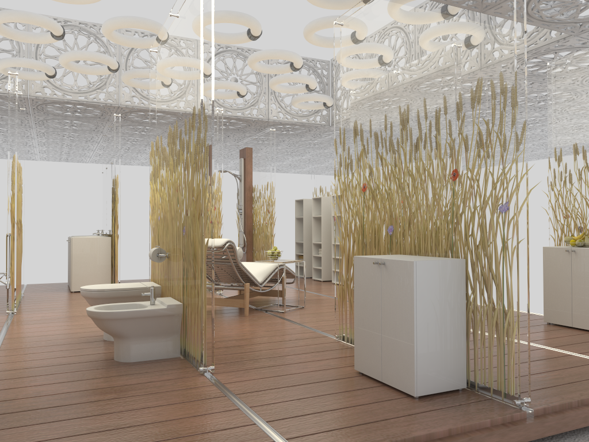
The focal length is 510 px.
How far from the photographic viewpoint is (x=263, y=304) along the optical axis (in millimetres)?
6122

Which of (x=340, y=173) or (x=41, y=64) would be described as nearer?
(x=340, y=173)

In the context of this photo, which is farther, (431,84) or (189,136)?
(189,136)

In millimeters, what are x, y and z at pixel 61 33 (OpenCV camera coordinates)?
(-2510, -2026, 5503)

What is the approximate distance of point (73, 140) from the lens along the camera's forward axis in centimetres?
1068

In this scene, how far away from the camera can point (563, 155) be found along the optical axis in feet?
16.6

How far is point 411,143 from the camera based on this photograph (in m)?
3.28

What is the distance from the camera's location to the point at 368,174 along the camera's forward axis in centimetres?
371

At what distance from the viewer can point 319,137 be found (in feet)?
34.2

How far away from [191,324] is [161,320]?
0.28 m

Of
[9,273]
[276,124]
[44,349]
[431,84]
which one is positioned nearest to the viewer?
[431,84]

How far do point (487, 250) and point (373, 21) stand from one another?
1919mm

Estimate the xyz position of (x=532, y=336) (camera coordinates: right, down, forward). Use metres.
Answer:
(1.97, 0.96, 4.23)

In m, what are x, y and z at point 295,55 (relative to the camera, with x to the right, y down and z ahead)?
(0.02, -2.05, 6.34)

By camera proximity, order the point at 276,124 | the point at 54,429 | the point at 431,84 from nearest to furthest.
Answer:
the point at 54,429, the point at 431,84, the point at 276,124

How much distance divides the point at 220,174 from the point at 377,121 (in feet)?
12.8

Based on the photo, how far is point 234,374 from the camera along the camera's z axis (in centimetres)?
315

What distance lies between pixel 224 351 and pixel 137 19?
11.7ft

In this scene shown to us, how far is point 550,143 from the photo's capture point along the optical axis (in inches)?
205

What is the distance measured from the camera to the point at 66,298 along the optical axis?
6.75m

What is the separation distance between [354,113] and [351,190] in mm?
583

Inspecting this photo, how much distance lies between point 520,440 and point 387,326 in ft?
2.78

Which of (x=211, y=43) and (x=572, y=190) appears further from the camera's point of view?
(x=572, y=190)
